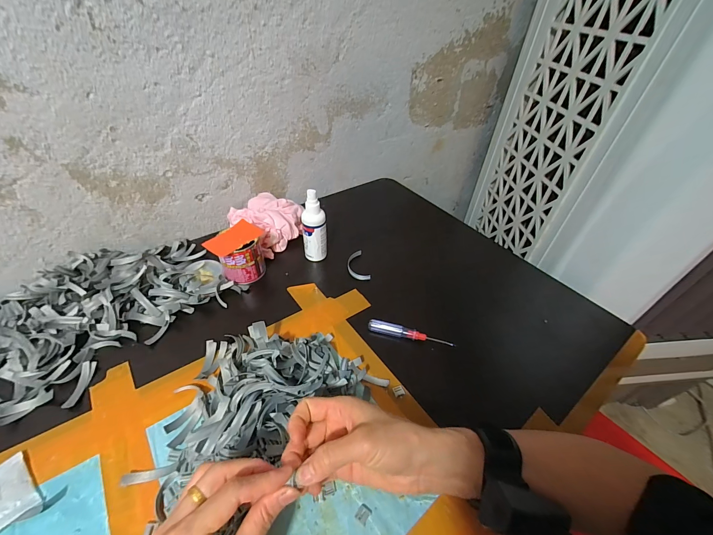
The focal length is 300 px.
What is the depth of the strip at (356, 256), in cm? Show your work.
Opposite edges: (357, 250), (368, 281)
Real span across the line of sight ≈ 5.7 cm
Apparent span = √((368 − 357)² + (281 − 250)²) = 33 px
Distance = focal length × real span ÷ apparent span = 300 × 5.7 ÷ 33 = 51.8 cm
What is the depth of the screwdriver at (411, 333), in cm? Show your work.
Opposite edges: (368, 324), (455, 346)
Real span across the line of sight ≈ 12.7 cm
Apparent span = √((455 − 368)² + (346 − 324)²) = 90 px
Distance = focal length × real span ÷ apparent span = 300 × 12.7 ÷ 90 = 42.3 cm
